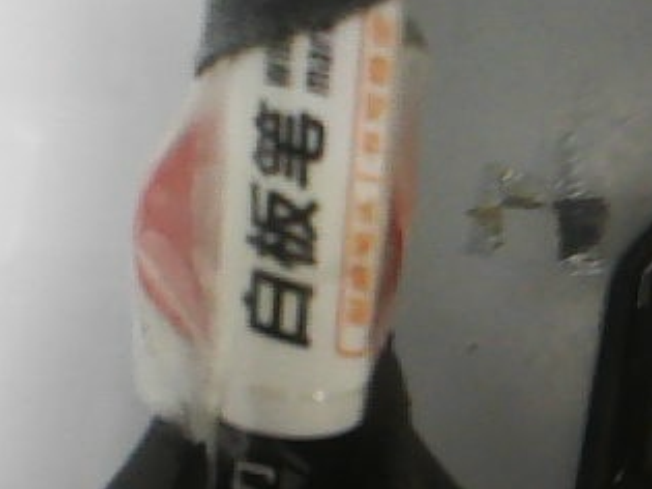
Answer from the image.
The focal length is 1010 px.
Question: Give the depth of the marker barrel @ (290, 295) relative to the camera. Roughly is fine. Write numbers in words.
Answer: ninety-nine millimetres

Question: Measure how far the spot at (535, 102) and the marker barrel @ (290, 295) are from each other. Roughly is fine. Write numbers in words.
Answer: nine hundred ninety-one millimetres

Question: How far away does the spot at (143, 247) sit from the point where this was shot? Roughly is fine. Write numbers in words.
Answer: one hundred ten millimetres

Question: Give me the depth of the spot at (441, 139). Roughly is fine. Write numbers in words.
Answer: one thousand fifty-seven millimetres

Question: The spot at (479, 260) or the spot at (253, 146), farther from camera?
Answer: the spot at (479, 260)

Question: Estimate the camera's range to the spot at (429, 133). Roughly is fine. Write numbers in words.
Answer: one thousand fifty-nine millimetres

